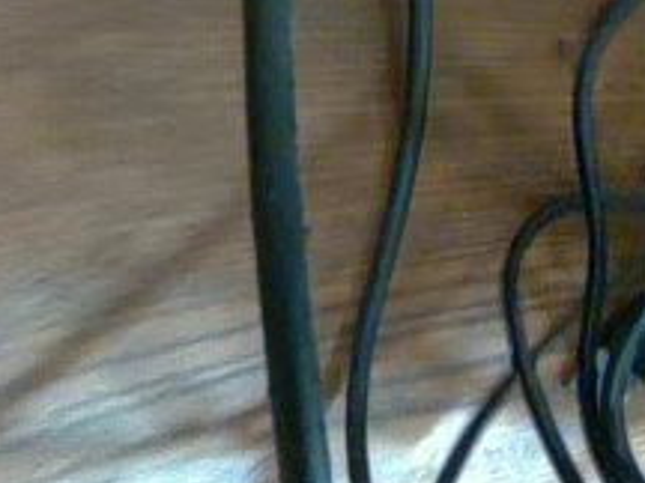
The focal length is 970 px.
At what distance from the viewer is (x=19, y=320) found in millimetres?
143

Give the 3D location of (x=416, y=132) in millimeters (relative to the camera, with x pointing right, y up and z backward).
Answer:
(17, 19, -174)

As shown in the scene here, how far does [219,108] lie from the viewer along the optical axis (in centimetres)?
15.4

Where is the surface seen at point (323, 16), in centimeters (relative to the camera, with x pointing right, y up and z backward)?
(0.0, 3.6, -16.1)

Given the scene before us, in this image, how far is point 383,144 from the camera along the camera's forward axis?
175mm

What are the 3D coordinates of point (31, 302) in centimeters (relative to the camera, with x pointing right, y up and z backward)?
(-4.2, -0.9, -14.4)

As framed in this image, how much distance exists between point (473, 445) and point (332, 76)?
89 mm

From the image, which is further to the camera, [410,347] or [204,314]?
[410,347]

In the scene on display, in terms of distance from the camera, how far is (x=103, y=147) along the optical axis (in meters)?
0.145

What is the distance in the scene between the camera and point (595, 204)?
20.7 centimetres

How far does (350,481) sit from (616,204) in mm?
86

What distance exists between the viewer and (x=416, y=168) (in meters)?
0.176

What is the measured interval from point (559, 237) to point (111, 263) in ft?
0.335

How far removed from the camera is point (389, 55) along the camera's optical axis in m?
0.171

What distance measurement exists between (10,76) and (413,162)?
2.81 inches

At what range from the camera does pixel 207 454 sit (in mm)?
168

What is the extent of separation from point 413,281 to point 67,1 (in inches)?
3.26

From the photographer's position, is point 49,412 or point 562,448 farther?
point 562,448

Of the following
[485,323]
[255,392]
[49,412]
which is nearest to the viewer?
[49,412]

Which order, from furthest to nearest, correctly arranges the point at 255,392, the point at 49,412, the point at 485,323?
the point at 485,323 > the point at 255,392 > the point at 49,412

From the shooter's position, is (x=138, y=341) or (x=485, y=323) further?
(x=485, y=323)

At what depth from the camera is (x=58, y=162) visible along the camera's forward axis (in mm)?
141
